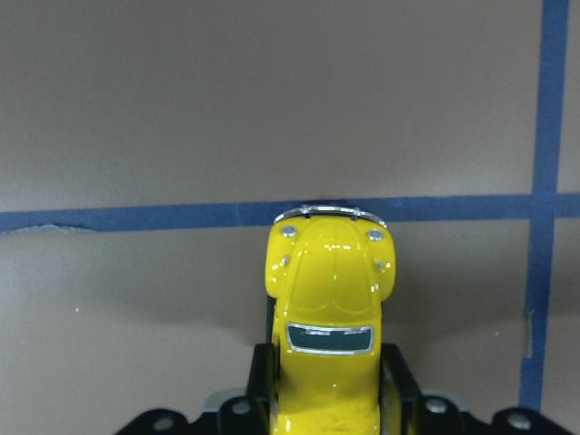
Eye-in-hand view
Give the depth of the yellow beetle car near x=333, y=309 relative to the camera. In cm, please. 14.1
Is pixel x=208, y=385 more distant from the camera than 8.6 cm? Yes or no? yes
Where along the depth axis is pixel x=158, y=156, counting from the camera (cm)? 16.5
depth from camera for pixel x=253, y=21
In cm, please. 15.7
